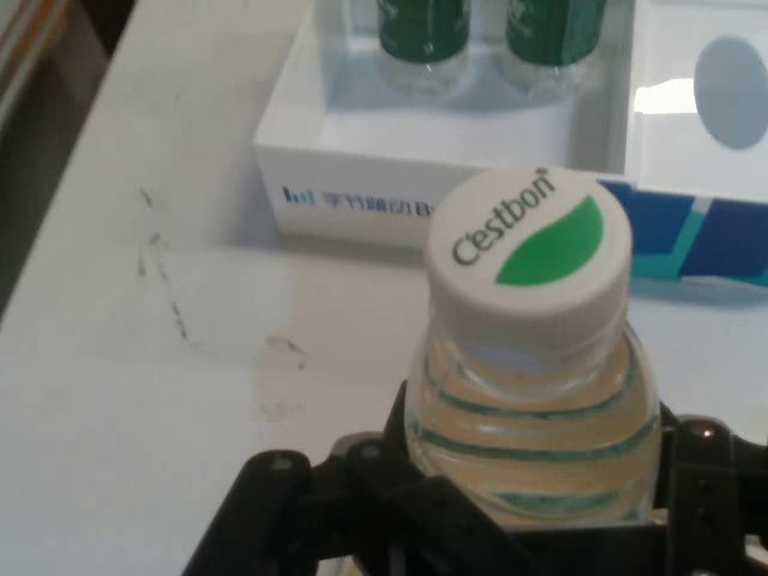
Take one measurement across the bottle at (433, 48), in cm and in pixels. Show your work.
True size: about 5.5 cm
Edge pixels: (382, 48), (466, 48)
Size in pixels = 466 - 382 = 84 px
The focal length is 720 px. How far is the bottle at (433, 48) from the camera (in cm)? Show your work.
Depth = focal length * true size / size in pixels = 720 * 5.5 / 84 = 47.1 cm
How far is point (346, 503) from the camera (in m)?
0.129
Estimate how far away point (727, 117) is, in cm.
37.8
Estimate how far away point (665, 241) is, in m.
0.383
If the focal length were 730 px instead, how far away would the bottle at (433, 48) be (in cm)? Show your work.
Depth = focal length * true size / size in pixels = 730 * 5.5 / 84 = 47.8 cm
